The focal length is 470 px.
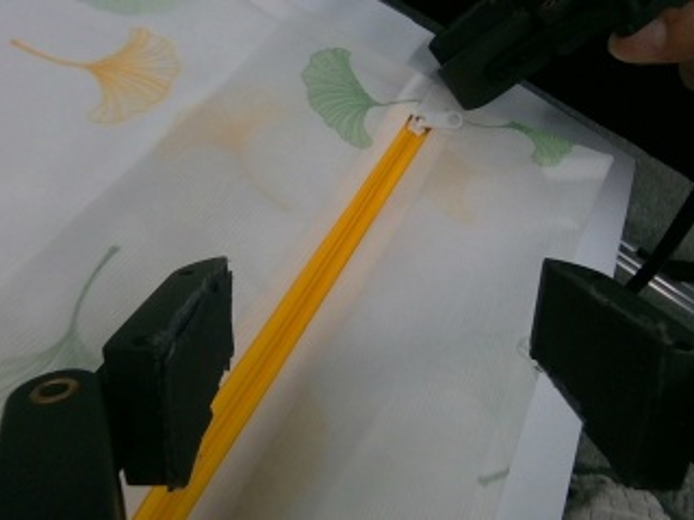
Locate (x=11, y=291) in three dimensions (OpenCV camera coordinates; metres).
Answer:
(-0.097, 0.009, 0.135)

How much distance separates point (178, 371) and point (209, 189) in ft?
0.355

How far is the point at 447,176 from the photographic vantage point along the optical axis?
0.652 ft

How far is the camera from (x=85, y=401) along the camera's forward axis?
60 mm

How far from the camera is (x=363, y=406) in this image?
0.145m

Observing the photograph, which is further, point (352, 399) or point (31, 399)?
point (352, 399)

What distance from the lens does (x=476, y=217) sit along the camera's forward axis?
0.630 ft

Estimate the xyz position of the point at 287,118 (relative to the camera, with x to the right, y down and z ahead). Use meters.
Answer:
(-0.024, -0.058, 0.192)

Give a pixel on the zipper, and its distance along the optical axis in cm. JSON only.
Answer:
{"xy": [317, 293], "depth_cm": 15.9}

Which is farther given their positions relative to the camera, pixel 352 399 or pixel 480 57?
pixel 480 57

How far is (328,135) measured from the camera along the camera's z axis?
0.633ft

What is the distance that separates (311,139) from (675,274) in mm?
1347

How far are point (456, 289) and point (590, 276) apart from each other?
84 mm

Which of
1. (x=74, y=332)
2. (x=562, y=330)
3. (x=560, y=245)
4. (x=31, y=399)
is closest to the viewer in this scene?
(x=31, y=399)

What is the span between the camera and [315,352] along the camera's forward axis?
0.489 feet

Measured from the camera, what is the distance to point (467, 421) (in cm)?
15.1

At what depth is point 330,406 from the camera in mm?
142

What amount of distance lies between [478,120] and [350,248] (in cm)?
10.0
